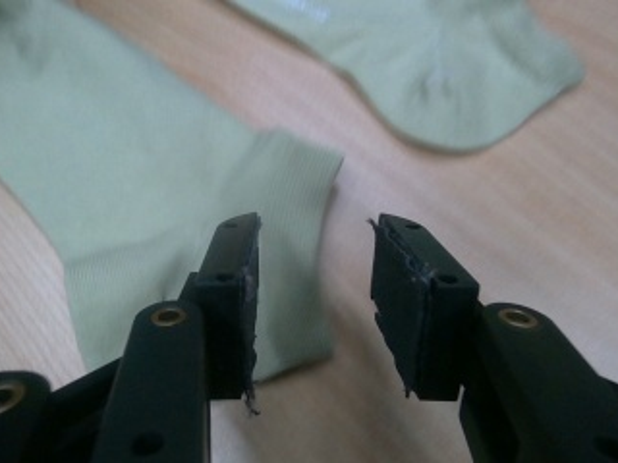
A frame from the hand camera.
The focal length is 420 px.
Query: farther from camera: the spot at 62,107 than the spot at 170,249? Return a boolean.
Result: True
Query: Compared with the spot at 607,361, is the spot at 6,130 farther from the camera? Return a boolean.
Result: True
Query: How far is the spot at 6,130 to the spot at 607,361 (inches)?
Result: Approx. 8.4 inches.
Query: If I'm looking through this camera, how far away is the spot at 416,334 (inches)?
Result: Approx. 3.1 inches.
